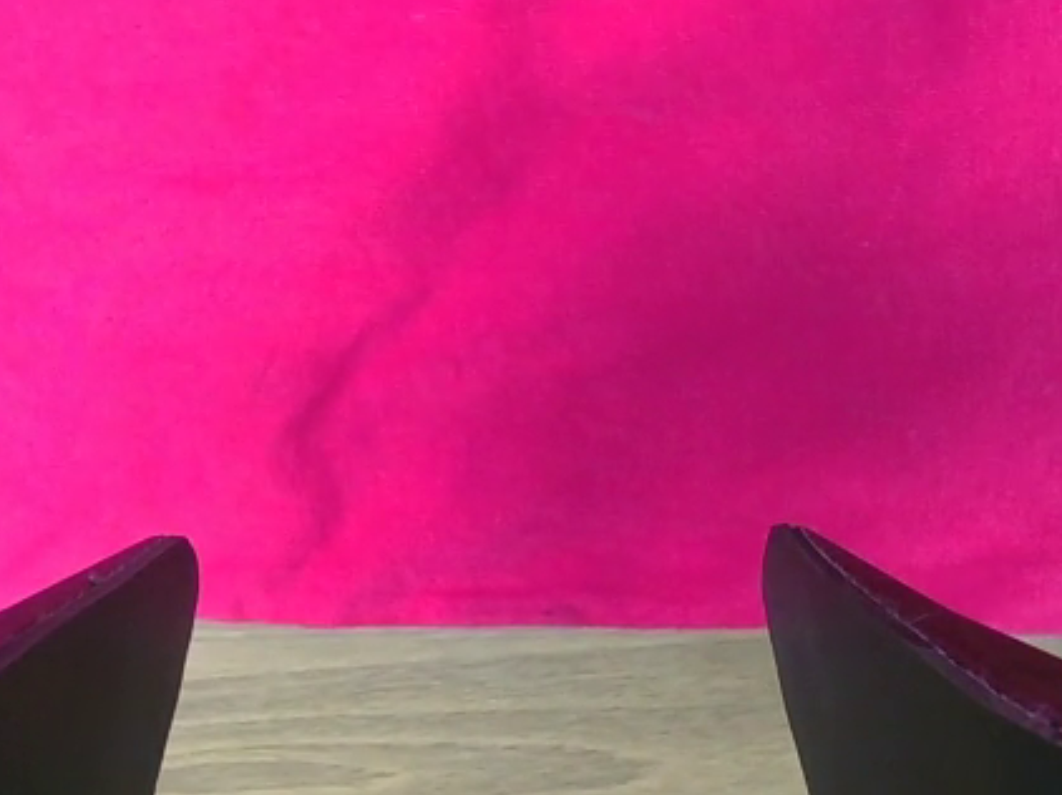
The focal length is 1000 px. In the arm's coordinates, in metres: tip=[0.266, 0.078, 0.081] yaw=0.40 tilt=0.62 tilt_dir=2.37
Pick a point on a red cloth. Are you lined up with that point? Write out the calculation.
Red cloth: pixel (464, 217)
Where the gripper would land if lowered vertically: (560, 437)
Error right in the picture ≈ -0.018 m
Error up in the picture ≈ 0.043 m
Picture right, in the arm's axes = (cos(yaw), sin(yaw)) = (cos(0.40), sin(0.40)) = (0.921, 0.389)
Picture up, in the arm's axes = (-sin(yaw), cos(yaw)) = (-0.389, 0.921)
Move = error right × picture right + error up × picture up = -0.018 × (0.921, 0.389) + 0.043 × (-0.389, 0.921) = (-0.033, 0.033) m
Goal = tip + move = (0.266, 0.078) + (-0.033, 0.033) = (0.233, 0.111) m
Distance to move = √((-0.033)² + 0.033²) = 0.047 m
Lined up (within 0.02 m)? 0.047 ≥ 0.02, so no
